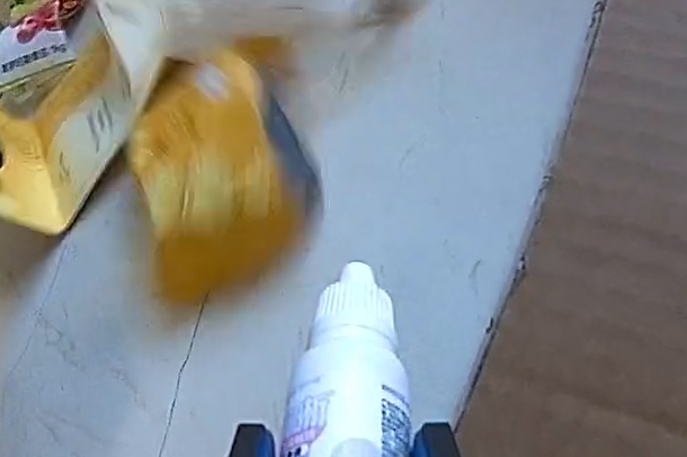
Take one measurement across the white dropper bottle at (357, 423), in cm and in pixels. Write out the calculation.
Actual size ≈ 2.2 cm
Edges: (283, 421), (411, 425)
Size in pixels = sqrt((411 - 283)^2 + (425 - 421)^2) = 128 px
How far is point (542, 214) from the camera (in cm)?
17.0
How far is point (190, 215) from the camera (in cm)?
20.8
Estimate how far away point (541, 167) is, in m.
0.182
